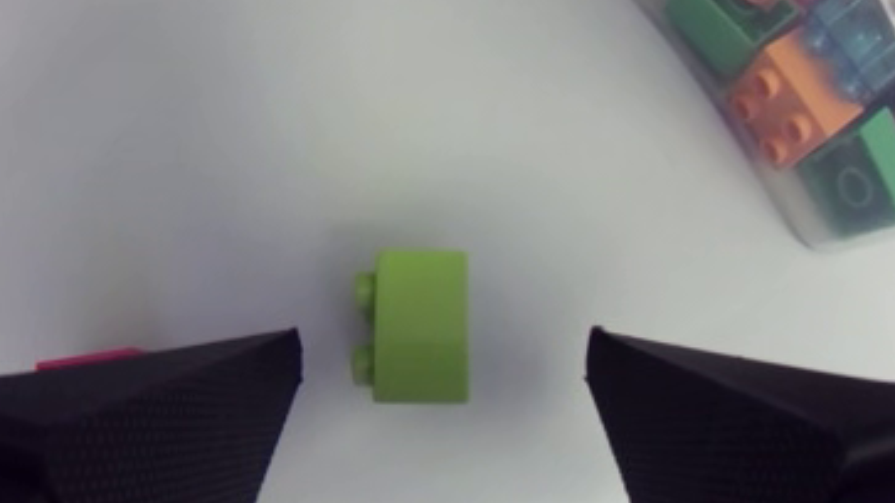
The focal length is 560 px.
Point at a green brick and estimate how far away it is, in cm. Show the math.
Pixel: (420, 326)
Endpoints: (410, 250), (410, 403)
Size in the image = 403 − 250 = 153 px
Real size ≈ 3.1 cm
Distance = focal length × real size / size in the image = 560 × 3.1 / 153 = 11.3 cm
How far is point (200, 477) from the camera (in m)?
0.07
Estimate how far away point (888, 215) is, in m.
0.12
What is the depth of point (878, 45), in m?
0.13
